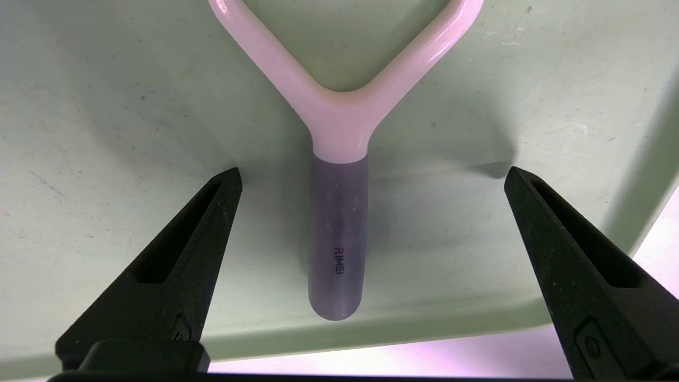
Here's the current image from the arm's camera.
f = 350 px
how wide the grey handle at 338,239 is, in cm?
Maybe 2.0 cm.

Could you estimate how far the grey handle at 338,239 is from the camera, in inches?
Looks like 4.7 in.

